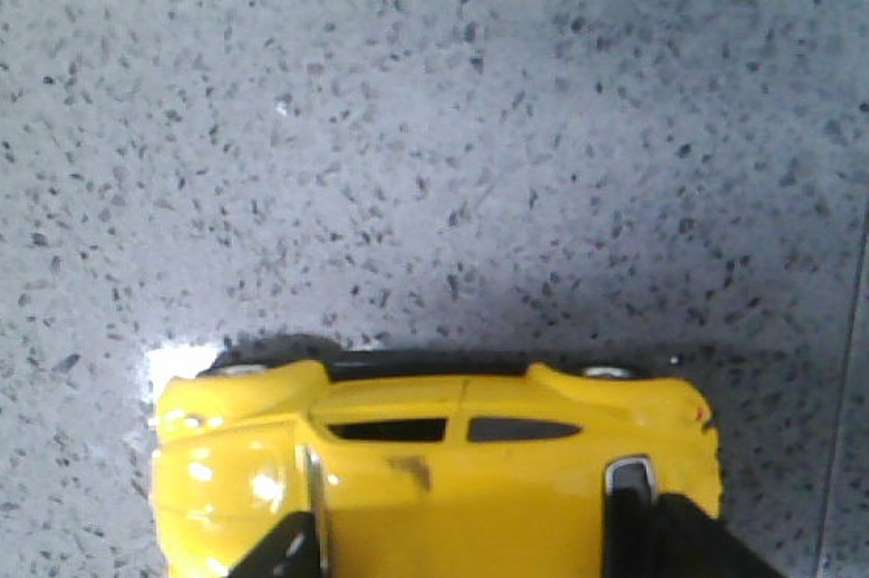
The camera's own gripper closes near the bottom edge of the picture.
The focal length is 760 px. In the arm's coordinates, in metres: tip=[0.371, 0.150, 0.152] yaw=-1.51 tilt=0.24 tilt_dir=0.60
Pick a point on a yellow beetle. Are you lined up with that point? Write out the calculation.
Yellow beetle: pixel (478, 503)
Spot straight below the gripper: (498, 561)
Gap right in the image ≈ -0.003 m
Gap up in the image ≈ 0.009 m
Image right, in the arm's axes = (cos(yaw), sin(yaw)) = (cos(-1.51), sin(-1.51)) = (0.061, -0.998)
Image up, in the arm's axes = (-sin(yaw), cos(yaw)) = (0.998, 0.061)
Move = gap right × image right + gap up × image up = -0.003 × (0.061, -0.998) + 0.009 × (0.998, 0.061) = (0.009, 0.004) m
Target = tip + move = (0.371, 0.150) + (0.009, 0.004) = (0.380, 0.154) m
Length of the move = √(0.009² + 0.004²) = 0.010 m
Lined up (within 0.02 m)? 0.010 < 0.02, so yes
